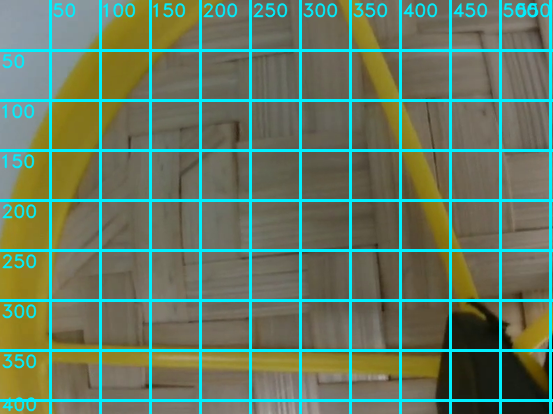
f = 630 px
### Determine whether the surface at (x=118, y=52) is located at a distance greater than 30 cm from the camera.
Nope

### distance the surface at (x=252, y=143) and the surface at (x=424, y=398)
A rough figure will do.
7 cm

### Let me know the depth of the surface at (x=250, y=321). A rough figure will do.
14 cm

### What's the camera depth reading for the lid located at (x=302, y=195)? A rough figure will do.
14 cm

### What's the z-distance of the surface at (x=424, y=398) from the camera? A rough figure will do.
13 cm

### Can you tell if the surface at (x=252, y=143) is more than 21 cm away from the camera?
Nope

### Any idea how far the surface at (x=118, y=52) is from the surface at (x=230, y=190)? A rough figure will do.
5 cm

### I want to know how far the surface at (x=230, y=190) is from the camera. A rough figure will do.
14 cm

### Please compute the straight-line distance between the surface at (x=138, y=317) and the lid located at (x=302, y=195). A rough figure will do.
5 cm

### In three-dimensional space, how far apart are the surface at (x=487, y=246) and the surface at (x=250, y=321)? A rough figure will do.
5 cm

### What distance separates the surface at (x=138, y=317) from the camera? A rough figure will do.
14 cm

